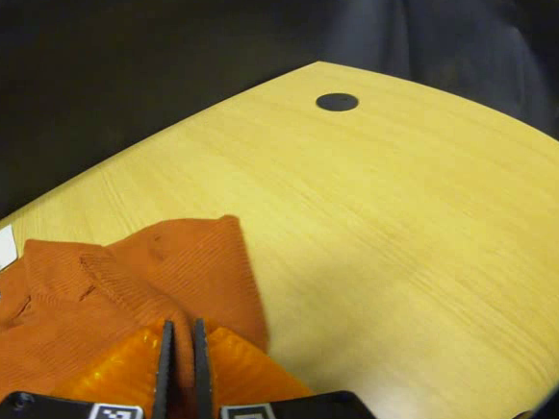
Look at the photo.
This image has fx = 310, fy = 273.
[INFO] the spot at (181, 43) depth from viewpoint: 280 mm
[INFO] the spot at (228, 164) depth from viewpoint: 272 mm
[INFO] the spot at (81, 65) depth from viewpoint: 217 mm
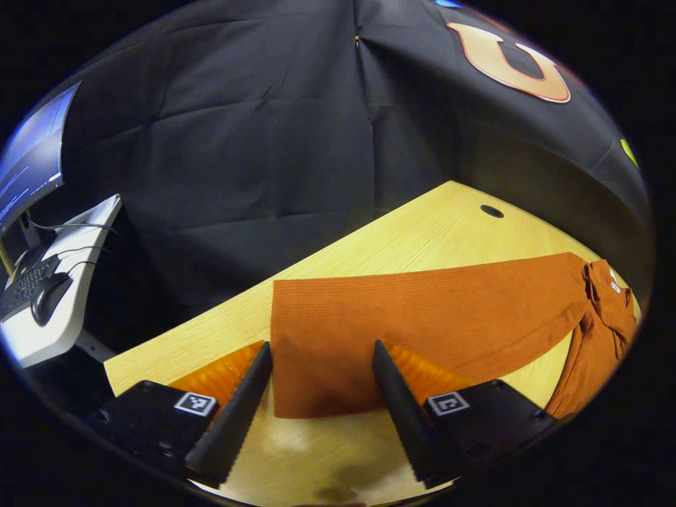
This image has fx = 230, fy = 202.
[INFO] the spot at (369, 93) depth from viewpoint: 434 mm
[INFO] the spot at (458, 146) depth from viewpoint: 435 mm
[INFO] the spot at (510, 316) depth from viewpoint: 166 mm
